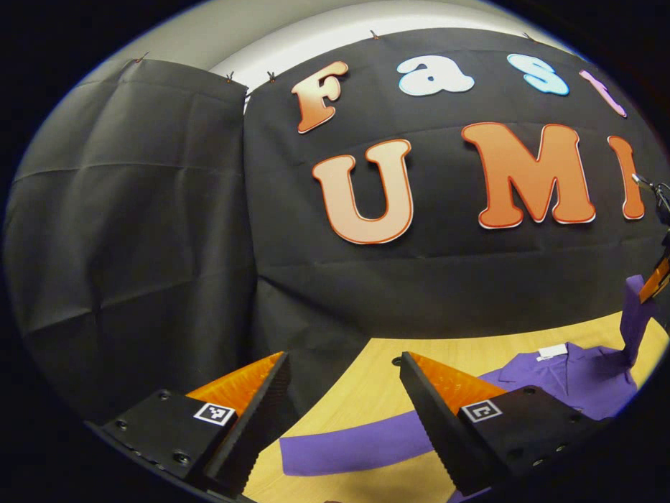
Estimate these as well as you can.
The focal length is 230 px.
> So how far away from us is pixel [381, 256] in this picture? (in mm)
It's 707 mm away.
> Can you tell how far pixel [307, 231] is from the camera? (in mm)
Roughly 817 mm from the viewpoint.
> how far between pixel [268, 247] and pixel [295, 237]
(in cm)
14.6 cm or so.
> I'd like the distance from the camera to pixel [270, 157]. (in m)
0.844 m or so.
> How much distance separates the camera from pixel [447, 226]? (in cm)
It's roughly 58.4 cm from the lens.
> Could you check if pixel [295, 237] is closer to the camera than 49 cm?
no
